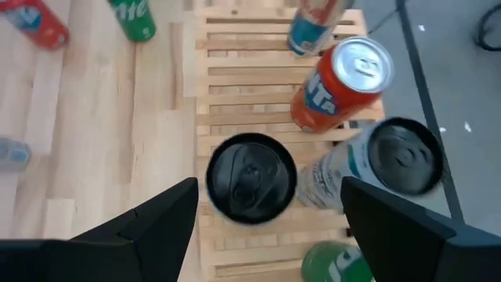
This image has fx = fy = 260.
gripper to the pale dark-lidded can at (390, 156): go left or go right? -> Right.
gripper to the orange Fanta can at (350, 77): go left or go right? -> Right.
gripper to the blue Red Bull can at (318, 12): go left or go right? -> Right.
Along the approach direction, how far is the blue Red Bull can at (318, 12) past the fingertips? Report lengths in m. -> Approximately 0.215 meters.
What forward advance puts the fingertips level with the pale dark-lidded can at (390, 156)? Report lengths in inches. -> Approximately 2.2 inches.
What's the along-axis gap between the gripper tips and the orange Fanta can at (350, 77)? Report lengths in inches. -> Approximately 5.1 inches.
